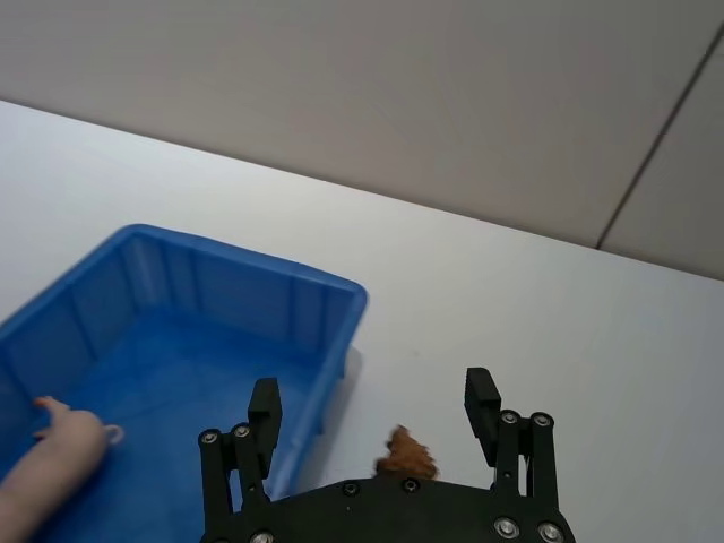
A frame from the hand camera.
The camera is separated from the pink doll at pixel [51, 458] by 23 centimeters.
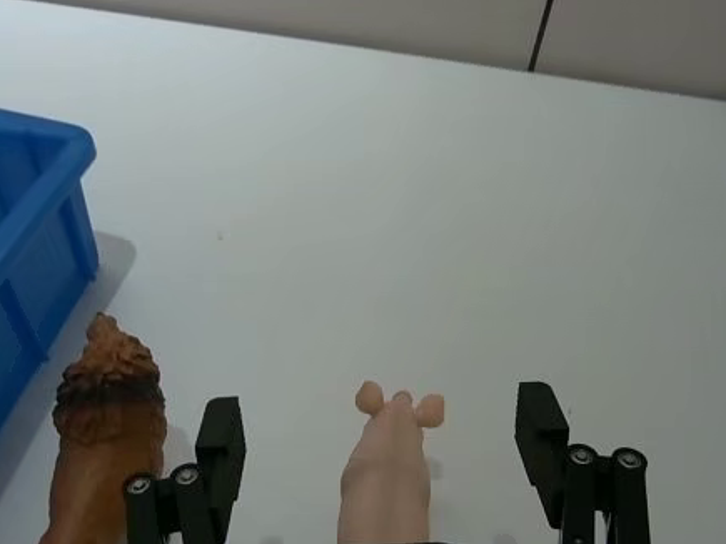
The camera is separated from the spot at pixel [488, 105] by 44 centimeters.
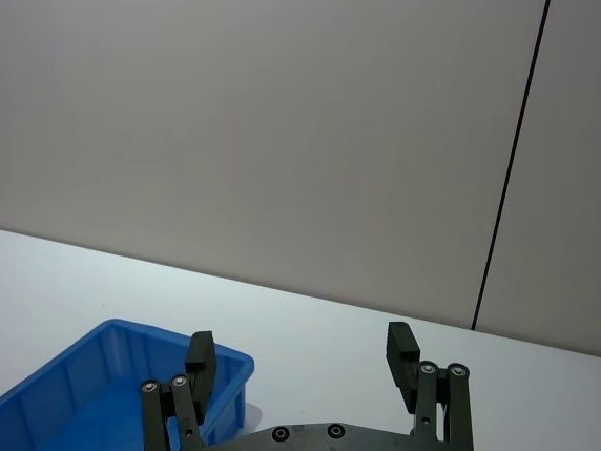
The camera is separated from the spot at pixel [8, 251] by 72 centimeters.
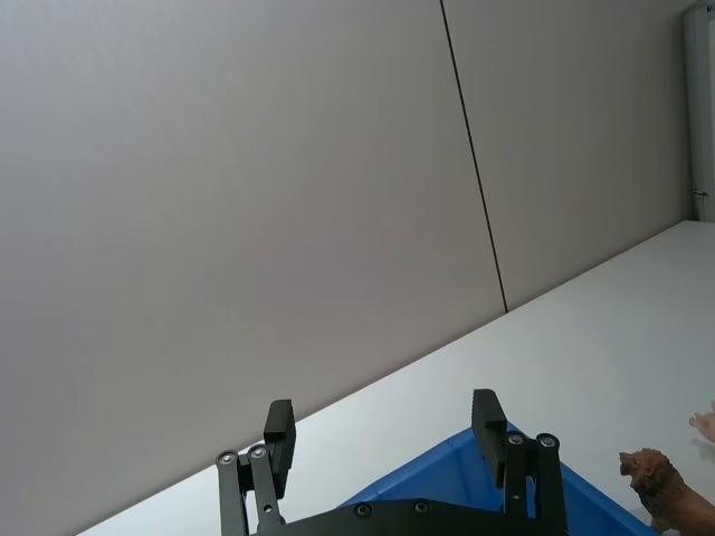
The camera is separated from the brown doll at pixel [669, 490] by 29 centimeters.
